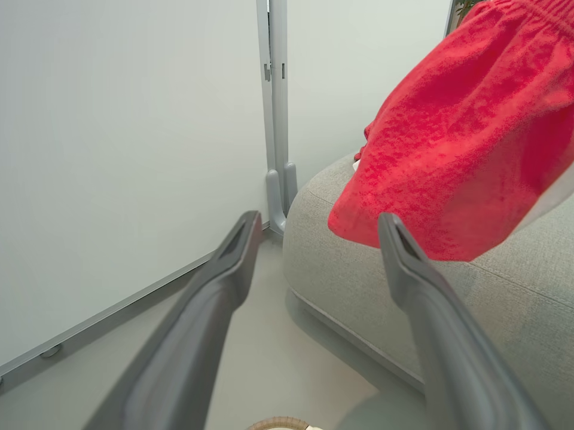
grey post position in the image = x=277, y=120
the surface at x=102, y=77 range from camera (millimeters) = 458
